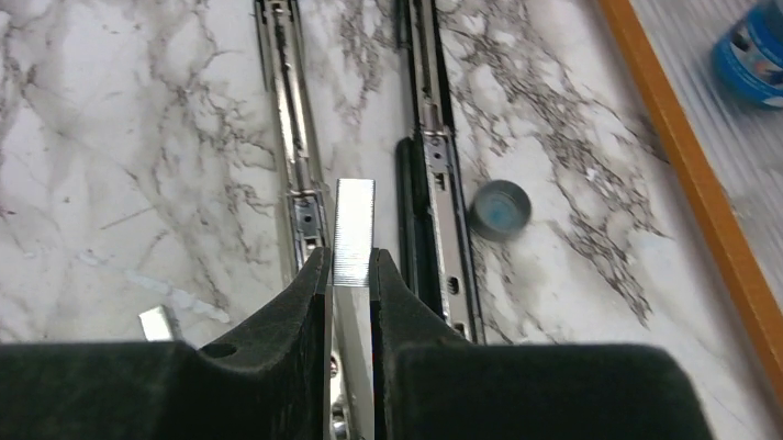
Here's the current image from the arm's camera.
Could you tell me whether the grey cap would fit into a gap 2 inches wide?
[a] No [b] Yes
[b] Yes
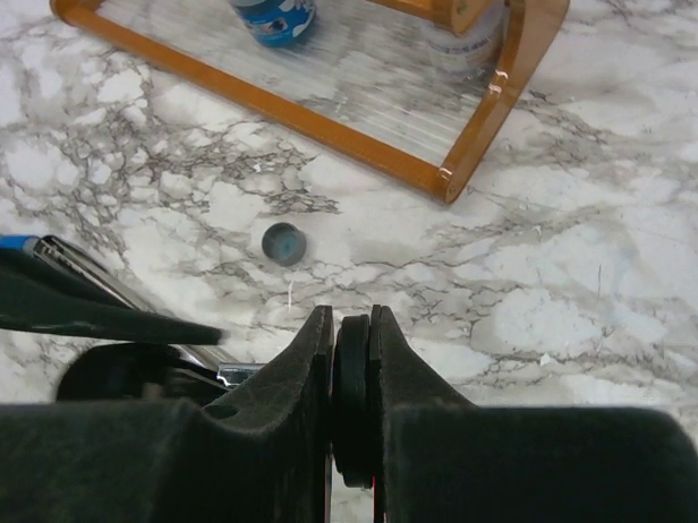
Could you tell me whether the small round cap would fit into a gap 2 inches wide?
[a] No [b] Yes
[b] Yes
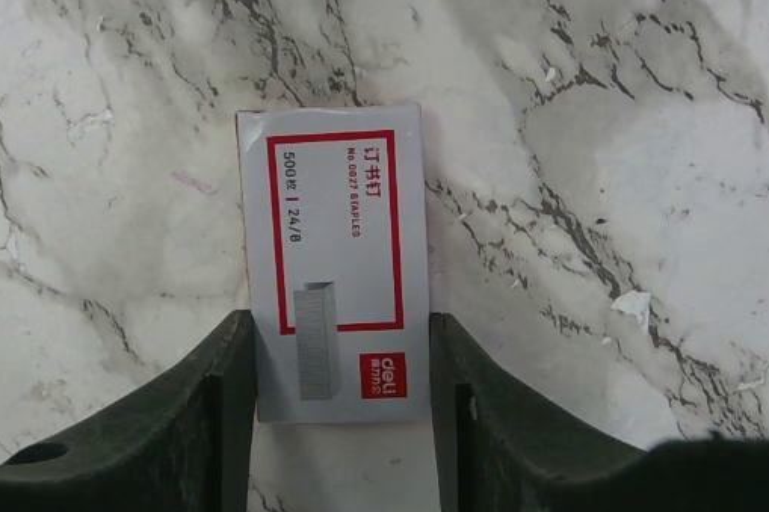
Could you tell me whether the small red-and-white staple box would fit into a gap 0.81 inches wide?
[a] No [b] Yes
[a] No
